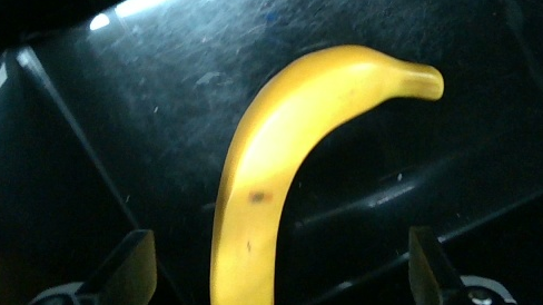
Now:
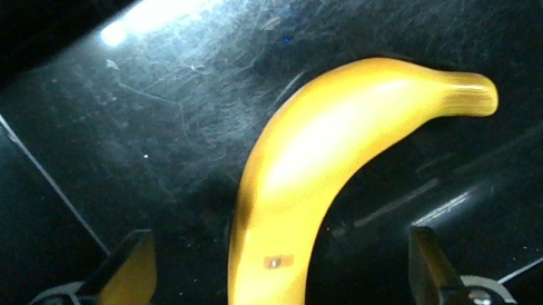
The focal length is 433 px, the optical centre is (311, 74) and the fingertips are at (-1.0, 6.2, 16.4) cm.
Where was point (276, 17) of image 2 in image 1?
[276, 6]
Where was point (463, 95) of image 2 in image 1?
[417, 80]
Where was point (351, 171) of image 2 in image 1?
[323, 132]
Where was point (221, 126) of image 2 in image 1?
[222, 90]
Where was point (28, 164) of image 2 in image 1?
[55, 108]
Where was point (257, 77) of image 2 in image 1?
[256, 52]
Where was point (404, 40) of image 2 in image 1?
[376, 35]
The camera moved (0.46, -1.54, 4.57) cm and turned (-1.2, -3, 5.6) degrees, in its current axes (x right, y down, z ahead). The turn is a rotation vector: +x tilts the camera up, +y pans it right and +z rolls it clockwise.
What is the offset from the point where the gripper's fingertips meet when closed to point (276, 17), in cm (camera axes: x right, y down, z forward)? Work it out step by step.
Match in image 1: (276, 6)
Lens distortion: small
Without the rotation = (276, 6) rotated by (1.2, 3, -5.6) degrees = (292, 0)
Disparity in y = 0 − 17 = -17 px
Pixels from centre = 0 − 74 = -74 px
Depth = (focal length × move down − pixels from centre × move ahead) ÷ disparity = (433 × (-1.54) − (-74) × 4.57) ÷ (-17) = (-666.82 − (-338.18)) ÷ (-17) = -328.64 ÷ (-17) = 19.3 cm
Right of the camera = (x − centre x) × depth ÷ focal length = (276 − 311) × 19.3 ÷ 433 = -1.6 cm
Down from the camera = (y − centre y) × depth ÷ focal length = (17 − 74) × 19.3 ÷ 433 = -2.5 cm
From the fingertips = (right, down, depth) − fingertips = (-1.6, -2.5, 19.3) − (-1.0, 6.2, 16.4) = (-0.6, -8.7, 2.9) cm
Between the fingers? no
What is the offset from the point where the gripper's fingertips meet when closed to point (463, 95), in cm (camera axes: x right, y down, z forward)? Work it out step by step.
Match in image 1: (417, 80)
Lens distortion: small
Without the rotation = (417, 80) rotated by (1.2, 3, -5.6) degrees = (441, 59)
Disparity in y = 59 − 95 = -36 px
Pixels from centre = 59 − 74 = -15 px
Depth = (focal length × move down − pixels from centre × move ahead) ÷ disparity = (433 × (-1.54) − (-15) × 4.57) ÷ (-36) = (-666.82 − (-68.55)) ÷ (-36) = -598.27 ÷ (-36) = 16.6 cm
Right of the camera = (x − centre x) × depth ÷ focal length = (463 − 311) × 16.6 ÷ 433 = 5.8 cm
Down from the camera = (y − centre y) × depth ÷ focal length = (95 − 74) × 16.6 ÷ 433 = 0.8 cm
From the fingertips = (right, down, depth) − fingertips = (5.8, 0.8, 16.6) − (-1.0, 6.2, 16.4) = (6.8, -5.4, 0.2) cm
Between the fingers? no
